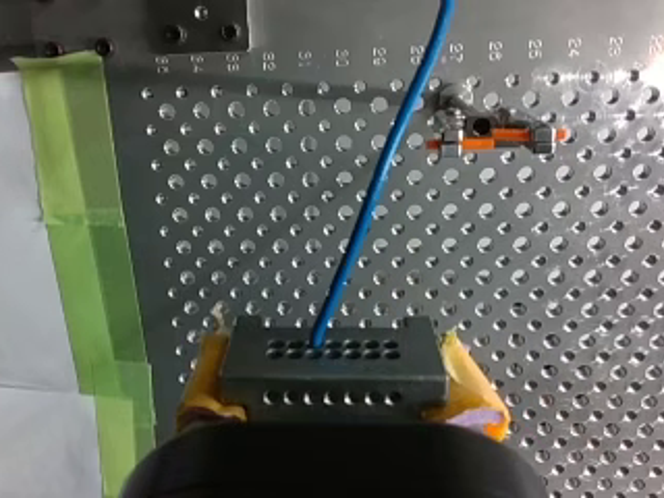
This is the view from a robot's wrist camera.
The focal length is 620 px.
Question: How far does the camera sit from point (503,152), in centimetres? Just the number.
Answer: 34.5

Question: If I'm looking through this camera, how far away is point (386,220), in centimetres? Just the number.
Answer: 36.2

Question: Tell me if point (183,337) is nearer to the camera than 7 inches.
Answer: no

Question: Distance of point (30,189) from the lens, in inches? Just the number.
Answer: 14.9

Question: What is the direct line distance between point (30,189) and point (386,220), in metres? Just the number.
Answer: 0.216

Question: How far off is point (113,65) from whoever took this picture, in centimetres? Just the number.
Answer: 35.2

